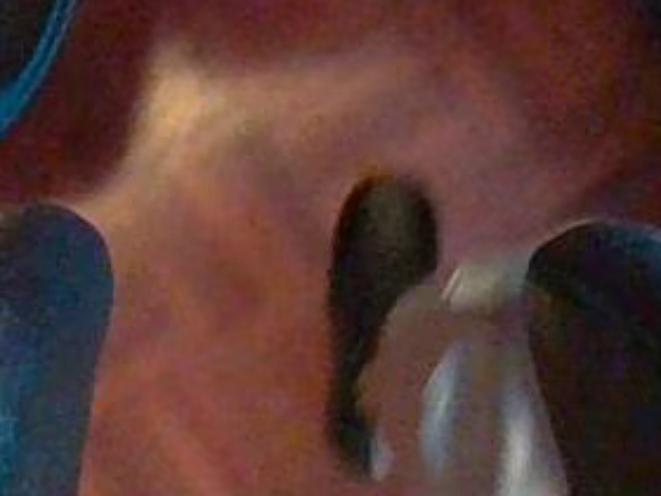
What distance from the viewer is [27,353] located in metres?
0.071

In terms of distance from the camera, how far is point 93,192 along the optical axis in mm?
613

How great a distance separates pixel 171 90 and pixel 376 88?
13.7 cm

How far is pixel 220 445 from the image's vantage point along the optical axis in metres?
0.625

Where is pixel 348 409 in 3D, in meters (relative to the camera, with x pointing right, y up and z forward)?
(0.010, -0.102, 0.603)

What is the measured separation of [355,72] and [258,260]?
0.141m

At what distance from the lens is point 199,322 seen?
62.3 centimetres

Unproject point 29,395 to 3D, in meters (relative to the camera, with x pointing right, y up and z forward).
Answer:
(-0.022, -0.011, 0.068)

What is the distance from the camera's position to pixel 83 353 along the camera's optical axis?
85mm

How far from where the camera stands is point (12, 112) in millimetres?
443

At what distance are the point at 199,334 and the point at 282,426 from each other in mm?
82

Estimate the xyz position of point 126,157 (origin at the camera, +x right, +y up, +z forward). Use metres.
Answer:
(-0.136, 0.060, 0.615)

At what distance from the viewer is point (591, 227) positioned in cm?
9.9

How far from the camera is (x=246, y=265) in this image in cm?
62.6

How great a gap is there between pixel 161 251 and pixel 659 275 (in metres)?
0.552

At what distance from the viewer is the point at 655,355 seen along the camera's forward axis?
0.080 m

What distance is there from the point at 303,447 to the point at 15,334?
57.2cm

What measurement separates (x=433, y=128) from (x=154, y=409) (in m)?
0.262
